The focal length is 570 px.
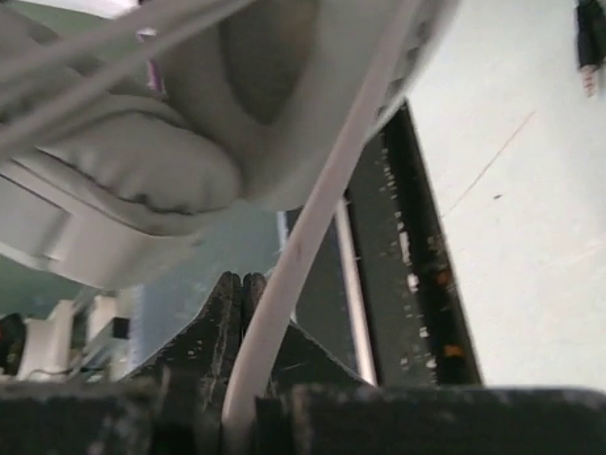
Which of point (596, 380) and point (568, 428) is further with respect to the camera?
point (596, 380)

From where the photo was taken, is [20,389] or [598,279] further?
[598,279]

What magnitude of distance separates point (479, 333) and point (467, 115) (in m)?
0.124

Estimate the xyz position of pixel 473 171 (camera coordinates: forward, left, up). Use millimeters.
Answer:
(321, -93, 31)

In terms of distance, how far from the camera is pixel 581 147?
0.272 m

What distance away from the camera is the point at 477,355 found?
0.971 feet

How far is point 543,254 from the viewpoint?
0.278m

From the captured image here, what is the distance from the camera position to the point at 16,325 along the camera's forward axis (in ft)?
3.077

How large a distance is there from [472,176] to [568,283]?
0.268ft

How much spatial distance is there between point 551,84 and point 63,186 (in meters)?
0.244

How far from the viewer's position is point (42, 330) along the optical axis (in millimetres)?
952

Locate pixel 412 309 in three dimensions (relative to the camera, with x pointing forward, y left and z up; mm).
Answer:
(338, -62, -47)

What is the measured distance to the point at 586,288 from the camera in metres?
0.257

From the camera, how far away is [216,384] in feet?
0.250

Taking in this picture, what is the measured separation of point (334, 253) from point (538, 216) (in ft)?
0.518

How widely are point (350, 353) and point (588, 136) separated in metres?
0.189

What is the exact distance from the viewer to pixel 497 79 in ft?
1.050

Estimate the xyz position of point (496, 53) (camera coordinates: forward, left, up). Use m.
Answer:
(0.325, -0.107, 0.098)

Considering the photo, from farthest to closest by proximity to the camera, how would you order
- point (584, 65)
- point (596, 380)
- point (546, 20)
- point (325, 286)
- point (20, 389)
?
point (325, 286) → point (546, 20) → point (584, 65) → point (596, 380) → point (20, 389)

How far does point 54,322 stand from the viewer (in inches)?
37.82

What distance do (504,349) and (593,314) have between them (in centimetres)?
4.7

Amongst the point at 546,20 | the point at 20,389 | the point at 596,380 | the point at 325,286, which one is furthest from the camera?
the point at 325,286

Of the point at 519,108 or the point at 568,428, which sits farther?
the point at 519,108
